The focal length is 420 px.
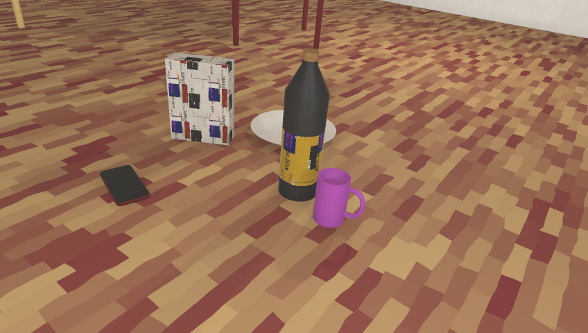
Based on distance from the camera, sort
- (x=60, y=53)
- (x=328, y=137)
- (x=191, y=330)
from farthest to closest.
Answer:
(x=60, y=53)
(x=328, y=137)
(x=191, y=330)

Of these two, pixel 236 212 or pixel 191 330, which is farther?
pixel 236 212

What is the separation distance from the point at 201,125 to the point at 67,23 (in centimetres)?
142.6

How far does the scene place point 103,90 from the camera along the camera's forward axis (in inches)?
52.75

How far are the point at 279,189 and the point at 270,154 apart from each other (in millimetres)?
176

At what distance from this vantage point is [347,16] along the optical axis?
2725mm

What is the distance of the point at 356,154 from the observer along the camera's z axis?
1.10 m

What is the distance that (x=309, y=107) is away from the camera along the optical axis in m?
0.78

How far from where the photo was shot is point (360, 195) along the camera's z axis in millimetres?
787

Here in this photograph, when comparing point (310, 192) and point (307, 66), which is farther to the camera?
point (310, 192)

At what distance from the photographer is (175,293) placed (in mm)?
652

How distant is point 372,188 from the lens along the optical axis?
95.9cm

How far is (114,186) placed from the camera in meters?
0.87

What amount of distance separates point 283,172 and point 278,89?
65.7cm

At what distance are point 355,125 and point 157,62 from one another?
85.5cm

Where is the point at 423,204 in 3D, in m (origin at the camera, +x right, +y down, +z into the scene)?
(0.286, 0.084, 0.919)

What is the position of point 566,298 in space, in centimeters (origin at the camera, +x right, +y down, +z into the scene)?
(46.3, 22.5, 70.7)
